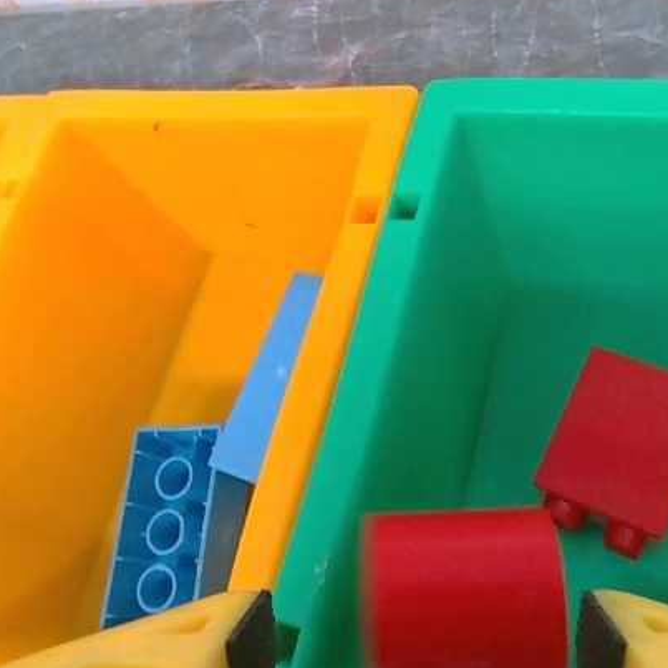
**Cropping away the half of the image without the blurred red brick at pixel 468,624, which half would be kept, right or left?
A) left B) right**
B) right

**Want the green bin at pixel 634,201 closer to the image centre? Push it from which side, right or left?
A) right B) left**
A) right

